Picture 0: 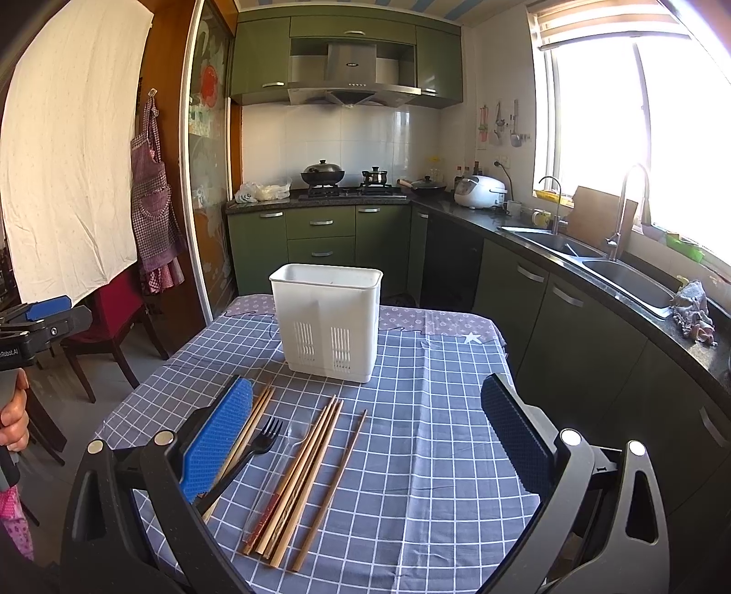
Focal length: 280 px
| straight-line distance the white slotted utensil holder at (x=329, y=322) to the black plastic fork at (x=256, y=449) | 18.9 cm |
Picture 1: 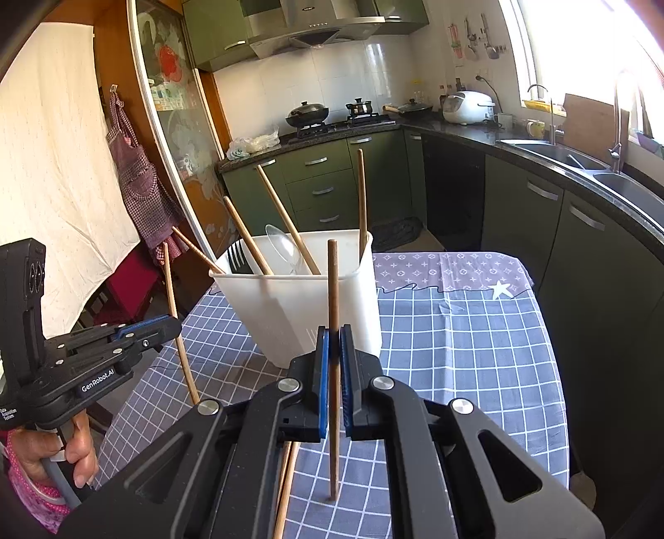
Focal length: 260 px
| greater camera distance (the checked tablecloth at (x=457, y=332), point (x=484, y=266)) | point (x=484, y=266) |
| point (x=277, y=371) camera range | 30.5 cm |
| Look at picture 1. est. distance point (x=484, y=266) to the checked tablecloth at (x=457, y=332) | 14.9 cm |
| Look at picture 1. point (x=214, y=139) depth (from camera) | 155.3 cm |
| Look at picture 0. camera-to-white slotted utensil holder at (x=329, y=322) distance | 36.3 cm |
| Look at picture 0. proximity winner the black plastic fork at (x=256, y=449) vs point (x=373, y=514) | point (x=373, y=514) |
